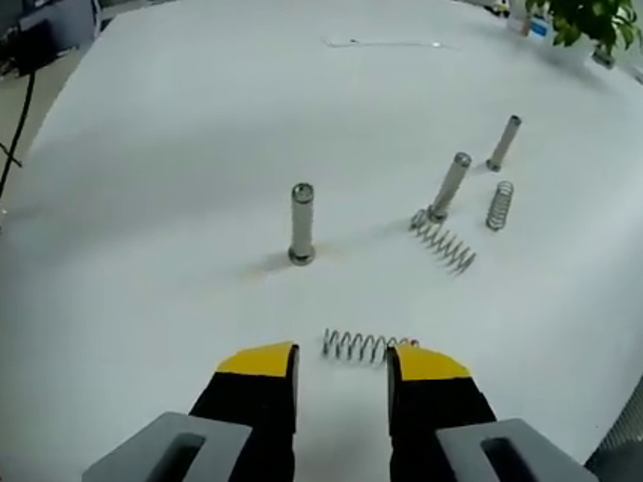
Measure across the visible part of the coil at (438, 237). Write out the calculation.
Physical span: about 5.4 cm
Edge pixels: (415, 215), (468, 267)
Apparent span = sqrt((468 - 415)^2 + (267 - 215)^2) = 74 px
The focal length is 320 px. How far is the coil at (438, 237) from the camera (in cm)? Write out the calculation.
Depth = focal length * physical span / apparent span = 320 * 5.4 / 74 = 23.4 cm
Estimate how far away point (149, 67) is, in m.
0.378
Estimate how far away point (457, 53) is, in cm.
54.2
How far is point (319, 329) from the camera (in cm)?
16.8
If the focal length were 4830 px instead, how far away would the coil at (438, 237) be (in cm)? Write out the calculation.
Depth = focal length * physical span / apparent span = 4830 * 5.4 / 74 = 352.5 cm
